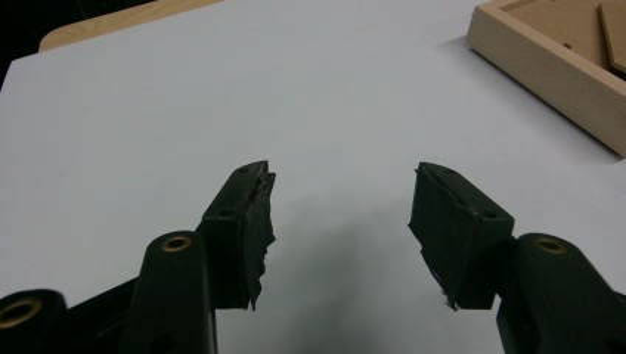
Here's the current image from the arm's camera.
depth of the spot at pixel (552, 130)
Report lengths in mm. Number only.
177
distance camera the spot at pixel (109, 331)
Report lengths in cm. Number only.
6.2
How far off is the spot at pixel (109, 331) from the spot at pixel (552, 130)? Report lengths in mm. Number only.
216
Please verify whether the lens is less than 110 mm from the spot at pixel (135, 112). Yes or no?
no
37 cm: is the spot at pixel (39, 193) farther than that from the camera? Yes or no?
no
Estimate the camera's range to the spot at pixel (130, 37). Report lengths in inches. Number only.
11.3
